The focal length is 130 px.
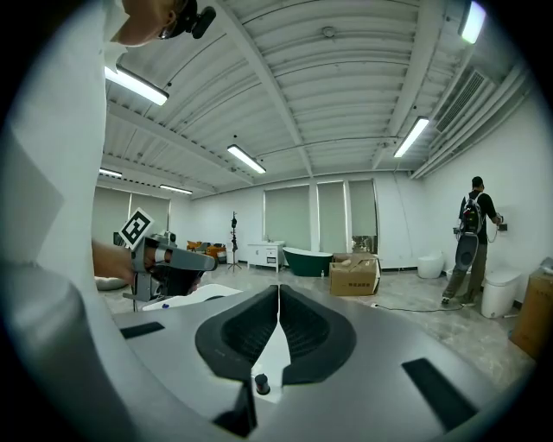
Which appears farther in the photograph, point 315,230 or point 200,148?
point 315,230

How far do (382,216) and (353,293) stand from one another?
7.684 feet

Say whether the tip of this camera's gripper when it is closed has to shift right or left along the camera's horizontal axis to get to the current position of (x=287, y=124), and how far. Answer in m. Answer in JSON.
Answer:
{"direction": "right", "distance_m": 0.151}

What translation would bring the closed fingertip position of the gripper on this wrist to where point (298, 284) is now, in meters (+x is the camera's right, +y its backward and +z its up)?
(0.466, -2.611, -1.355)

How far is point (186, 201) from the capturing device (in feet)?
17.650

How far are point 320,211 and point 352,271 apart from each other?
2.180 meters

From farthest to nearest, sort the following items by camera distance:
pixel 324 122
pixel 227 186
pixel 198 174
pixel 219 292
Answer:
pixel 227 186, pixel 198 174, pixel 324 122, pixel 219 292

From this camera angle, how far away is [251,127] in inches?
78.13

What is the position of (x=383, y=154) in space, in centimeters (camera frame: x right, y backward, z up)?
(230.0, -220.3, 145.5)

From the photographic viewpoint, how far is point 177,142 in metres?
1.843

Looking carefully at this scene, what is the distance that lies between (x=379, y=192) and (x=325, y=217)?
1.721 m

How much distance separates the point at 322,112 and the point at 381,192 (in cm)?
273.9

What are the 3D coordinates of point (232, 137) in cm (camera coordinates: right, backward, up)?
(-87.7, -221.0, 163.5)

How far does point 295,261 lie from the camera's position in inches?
126.83

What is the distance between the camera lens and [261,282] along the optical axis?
2878 mm

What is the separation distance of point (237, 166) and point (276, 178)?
1260 mm

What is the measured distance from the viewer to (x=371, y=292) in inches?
69.80

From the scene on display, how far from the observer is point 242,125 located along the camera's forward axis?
1919 mm

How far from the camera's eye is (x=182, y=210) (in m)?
5.234

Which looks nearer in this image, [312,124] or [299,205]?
[312,124]

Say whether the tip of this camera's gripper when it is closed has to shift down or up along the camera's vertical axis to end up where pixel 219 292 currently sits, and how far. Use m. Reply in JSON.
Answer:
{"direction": "down", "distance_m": 0.642}

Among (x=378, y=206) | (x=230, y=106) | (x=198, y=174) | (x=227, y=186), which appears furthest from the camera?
(x=227, y=186)

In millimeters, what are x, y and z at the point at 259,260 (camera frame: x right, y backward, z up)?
(-545, -3783, -1166)

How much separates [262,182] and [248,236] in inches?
74.52

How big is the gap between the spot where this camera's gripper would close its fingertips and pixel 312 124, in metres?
2.598

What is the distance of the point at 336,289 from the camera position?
2.019m

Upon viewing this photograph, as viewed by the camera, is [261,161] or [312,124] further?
[261,161]
